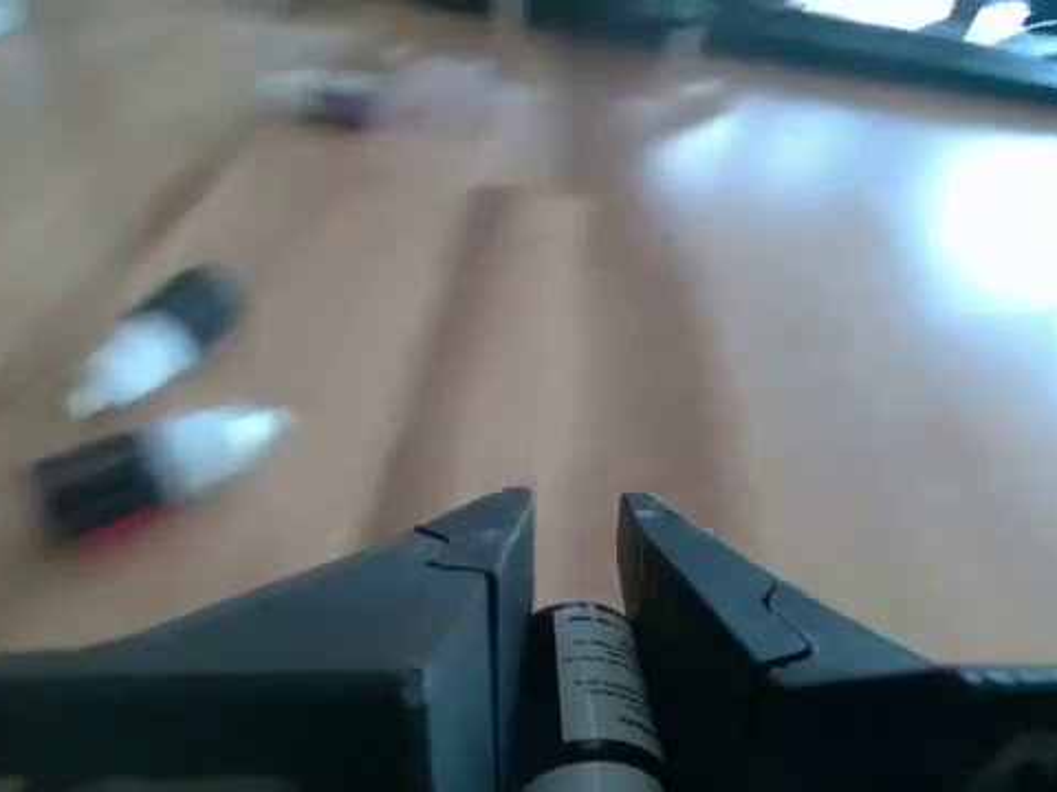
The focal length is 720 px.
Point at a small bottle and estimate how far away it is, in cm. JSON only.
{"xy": [166, 333], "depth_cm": 17.9}
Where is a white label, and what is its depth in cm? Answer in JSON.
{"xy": [606, 713], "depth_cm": 7.6}
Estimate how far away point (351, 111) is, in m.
0.330
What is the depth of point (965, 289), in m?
0.289
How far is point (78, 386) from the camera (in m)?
0.185
